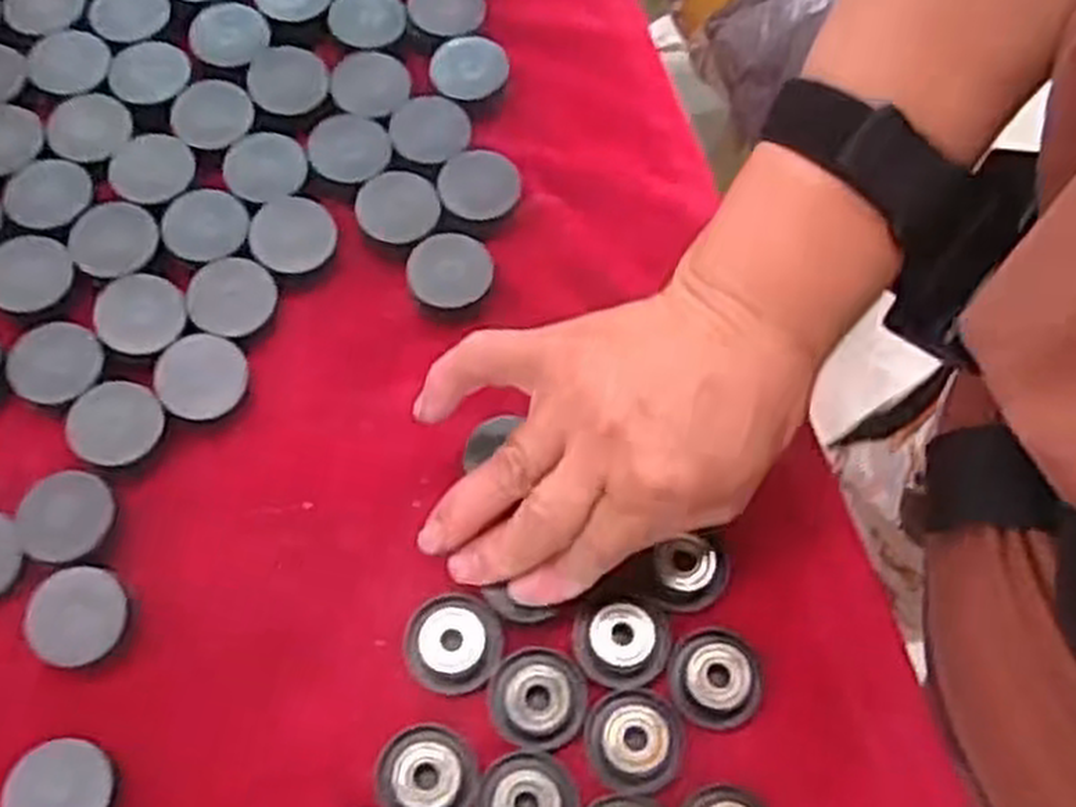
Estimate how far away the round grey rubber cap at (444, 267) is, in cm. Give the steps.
Endpoints: (405, 272), (494, 272)
Real size ≈ 3.4 cm
Apparent size = 494 - 405 = 89 px
Focal length ≈ 1030 px
Depth = focal length · real size / apparent size = 1030 · 3.4 / 89 = 39.3 cm
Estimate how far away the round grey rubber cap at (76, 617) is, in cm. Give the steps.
Endpoints: (23, 617), (129, 617)
Real size ≈ 3.5 cm
Apparent size = 129 - 23 = 106 px
Depth = focal length · real size / apparent size = 1030 · 3.5 / 106 = 34.0 cm
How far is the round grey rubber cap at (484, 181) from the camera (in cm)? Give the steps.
Endpoints: (435, 185), (522, 185)
Real size ≈ 3.4 cm
Apparent size = 522 - 435 = 87 px
Depth = focal length · real size / apparent size = 1030 · 3.4 / 87 = 40.3 cm
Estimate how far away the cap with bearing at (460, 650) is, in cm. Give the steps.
Endpoints: (454, 593), (454, 695)
Real size ≈ 3.5 cm
Apparent size = 695 - 593 = 102 px
Depth = focal length · real size / apparent size = 1030 · 3.5 / 102 = 35.3 cm
